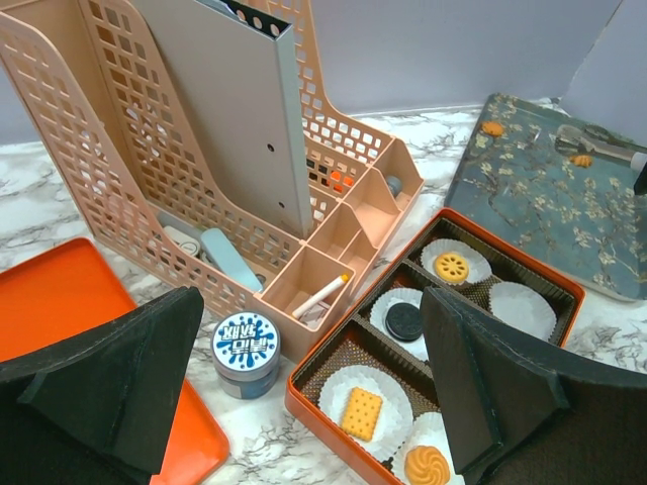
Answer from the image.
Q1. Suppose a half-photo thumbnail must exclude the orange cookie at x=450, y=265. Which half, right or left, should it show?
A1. left

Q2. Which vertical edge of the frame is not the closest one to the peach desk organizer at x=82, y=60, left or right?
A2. right

